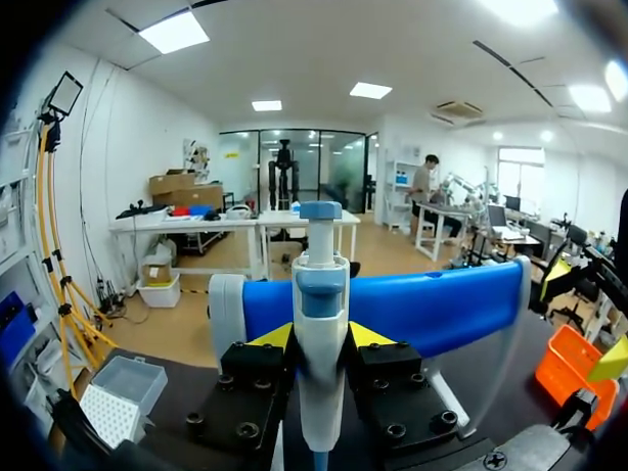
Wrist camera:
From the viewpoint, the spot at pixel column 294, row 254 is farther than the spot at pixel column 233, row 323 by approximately 9.5 feet.
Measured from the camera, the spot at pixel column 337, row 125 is 17.1 feet away.
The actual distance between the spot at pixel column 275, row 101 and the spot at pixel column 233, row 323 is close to 15.0 feet.
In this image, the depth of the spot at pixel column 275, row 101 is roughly 12.2 feet.
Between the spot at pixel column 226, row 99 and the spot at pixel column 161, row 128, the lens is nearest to the spot at pixel column 161, row 128.
